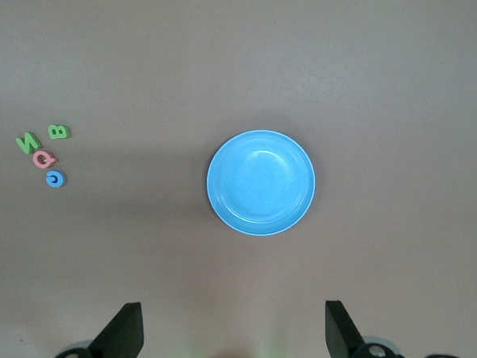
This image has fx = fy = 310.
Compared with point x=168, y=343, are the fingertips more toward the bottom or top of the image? Top
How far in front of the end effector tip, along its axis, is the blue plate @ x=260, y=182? 427 millimeters
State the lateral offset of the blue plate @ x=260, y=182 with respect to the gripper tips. Right 27 millimeters
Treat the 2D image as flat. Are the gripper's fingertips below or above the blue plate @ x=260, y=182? Below
